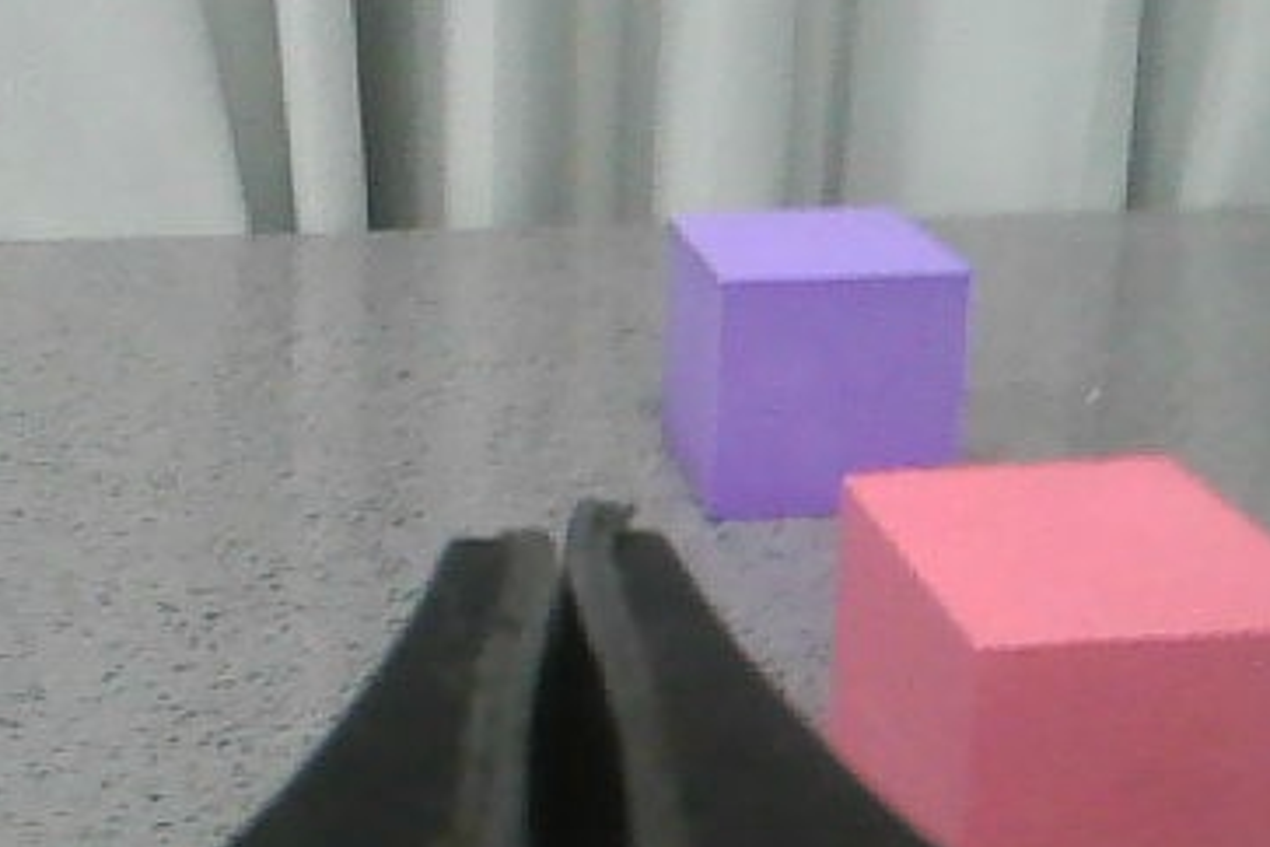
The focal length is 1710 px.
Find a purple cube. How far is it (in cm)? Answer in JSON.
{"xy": [816, 323], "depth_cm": 40.0}
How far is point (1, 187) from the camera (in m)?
0.641
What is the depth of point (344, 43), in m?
0.646
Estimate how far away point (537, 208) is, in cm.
68.7
